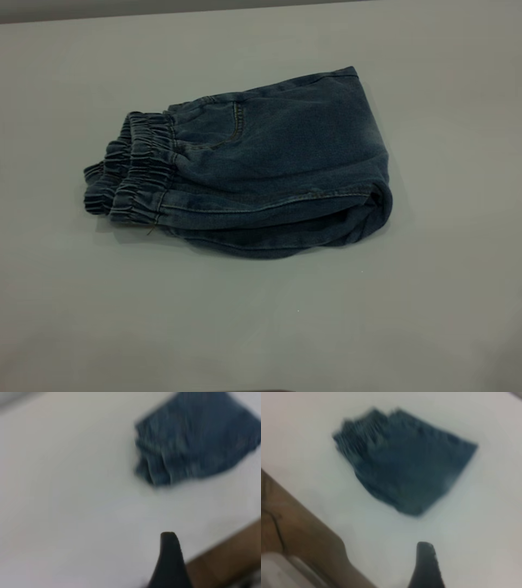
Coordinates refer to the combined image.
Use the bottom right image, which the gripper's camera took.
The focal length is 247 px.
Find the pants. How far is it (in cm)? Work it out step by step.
Position in the image: (408, 465)
Opposite edges: (343, 423), (451, 486)
Size in pixels = sqrt((451 - 343)**2 + (486 - 423)**2) = 125 px
True size ~ 30.0 cm
Depth = focal length * true size / size in pixels = 247 * 30.0 / 125 = 59.3 cm
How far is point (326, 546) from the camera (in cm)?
53.0
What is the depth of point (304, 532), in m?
0.54
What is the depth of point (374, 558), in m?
0.52
